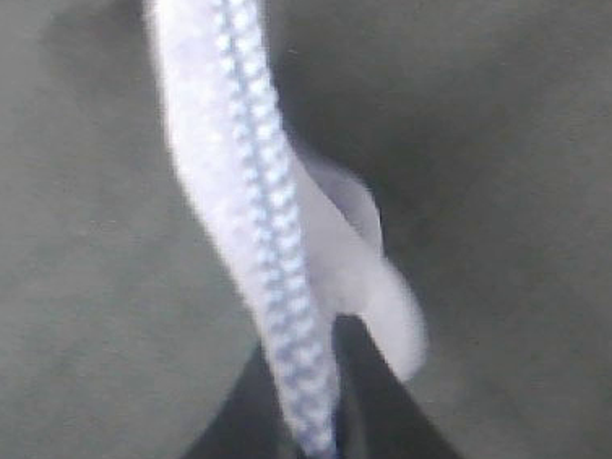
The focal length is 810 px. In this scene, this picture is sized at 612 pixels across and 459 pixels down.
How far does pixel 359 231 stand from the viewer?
0.41 metres

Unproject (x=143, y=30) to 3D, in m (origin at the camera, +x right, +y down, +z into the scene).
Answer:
(-0.086, -0.106, 0.424)

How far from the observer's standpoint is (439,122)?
419 millimetres

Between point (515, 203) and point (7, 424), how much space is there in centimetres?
26.6

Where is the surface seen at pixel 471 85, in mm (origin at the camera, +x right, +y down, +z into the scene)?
(87, -76, 423)

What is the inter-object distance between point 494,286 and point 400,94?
0.11 m

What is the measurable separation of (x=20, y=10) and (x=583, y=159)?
12.01 inches

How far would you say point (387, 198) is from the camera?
41.1 centimetres

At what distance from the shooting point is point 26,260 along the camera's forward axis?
0.40m

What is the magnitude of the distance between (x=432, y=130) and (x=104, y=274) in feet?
0.59

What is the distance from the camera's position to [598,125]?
1.383 ft

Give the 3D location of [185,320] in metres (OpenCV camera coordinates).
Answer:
(-0.058, 0.044, 0.398)

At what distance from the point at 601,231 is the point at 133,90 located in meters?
0.25

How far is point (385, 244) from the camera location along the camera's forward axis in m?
0.41

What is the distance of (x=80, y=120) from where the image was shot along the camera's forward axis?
41.4cm

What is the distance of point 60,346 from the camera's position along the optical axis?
0.39 metres

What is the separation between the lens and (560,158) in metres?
0.42

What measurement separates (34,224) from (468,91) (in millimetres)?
231
